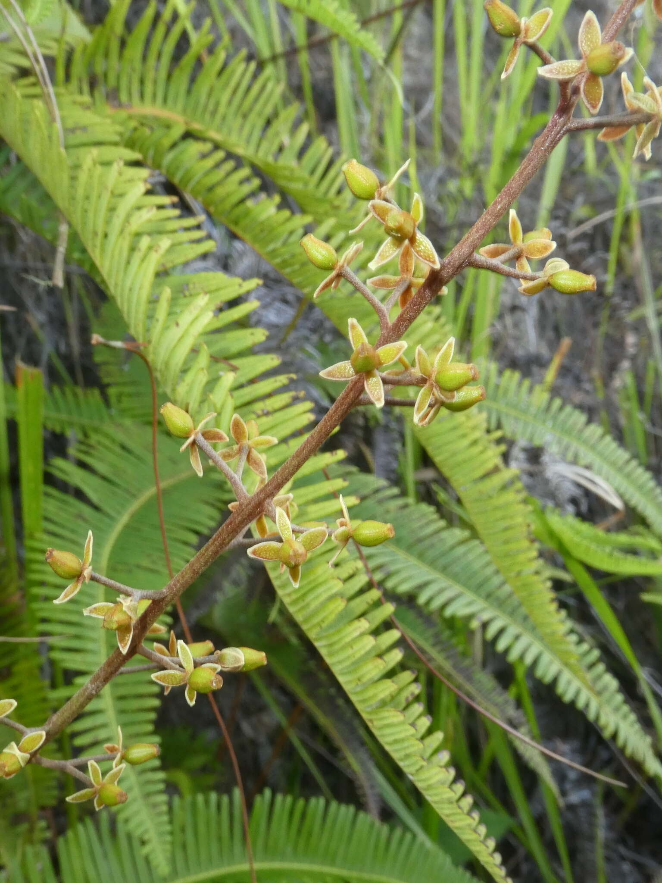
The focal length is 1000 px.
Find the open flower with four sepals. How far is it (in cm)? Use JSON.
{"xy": [590, 63], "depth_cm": 19.7}
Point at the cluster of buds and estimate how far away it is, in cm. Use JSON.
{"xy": [537, 252], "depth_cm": 20.9}
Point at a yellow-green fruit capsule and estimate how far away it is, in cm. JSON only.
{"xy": [572, 282], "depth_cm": 19.6}
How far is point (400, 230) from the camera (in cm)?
19.8
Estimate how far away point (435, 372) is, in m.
0.20
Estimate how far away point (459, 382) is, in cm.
19.3
